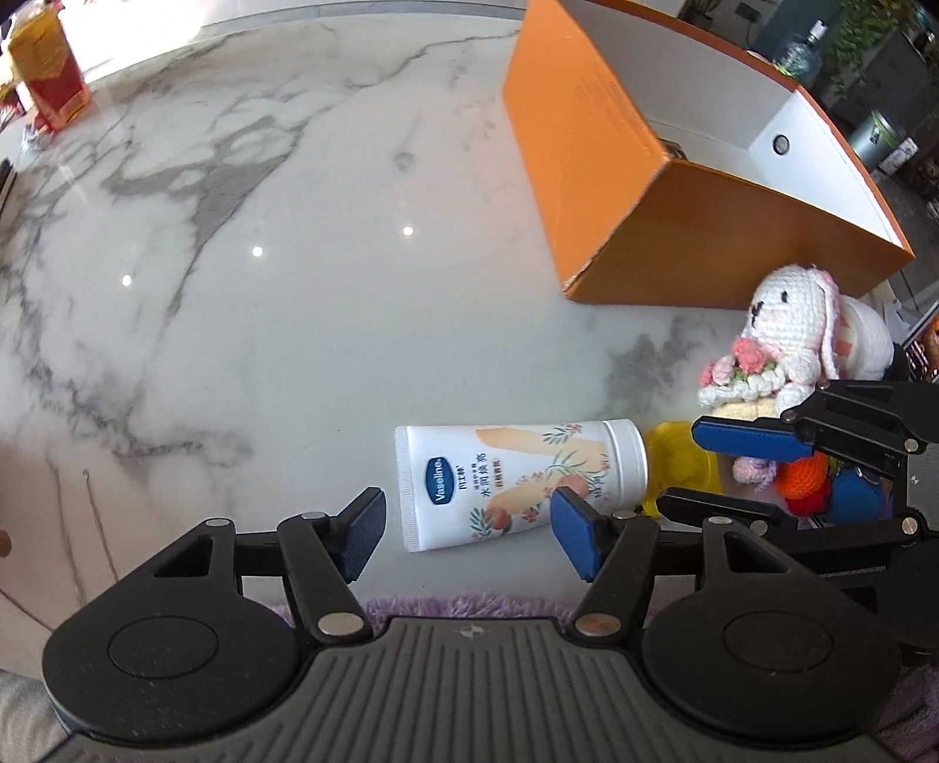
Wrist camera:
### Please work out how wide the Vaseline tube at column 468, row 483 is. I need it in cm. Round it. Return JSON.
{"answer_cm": 5}

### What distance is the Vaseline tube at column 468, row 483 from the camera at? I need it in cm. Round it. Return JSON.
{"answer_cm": 17}

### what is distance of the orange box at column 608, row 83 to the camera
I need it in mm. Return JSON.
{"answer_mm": 158}

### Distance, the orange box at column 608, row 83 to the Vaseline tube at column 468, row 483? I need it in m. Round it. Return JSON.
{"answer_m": 0.19}

